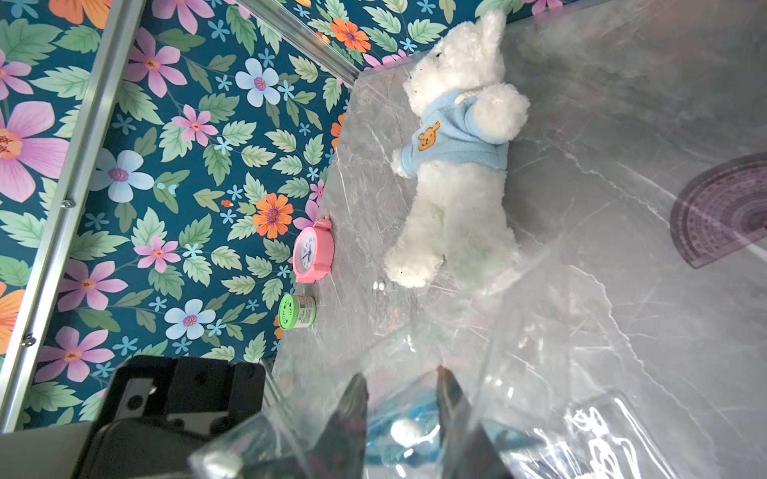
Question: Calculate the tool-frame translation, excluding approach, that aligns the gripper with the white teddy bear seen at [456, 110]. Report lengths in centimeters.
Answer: 6.3 to the right, 6.9 up

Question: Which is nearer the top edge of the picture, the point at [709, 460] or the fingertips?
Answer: the fingertips

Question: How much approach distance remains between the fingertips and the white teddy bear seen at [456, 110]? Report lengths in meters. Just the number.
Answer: 0.255

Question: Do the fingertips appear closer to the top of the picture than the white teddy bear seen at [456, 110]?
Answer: no

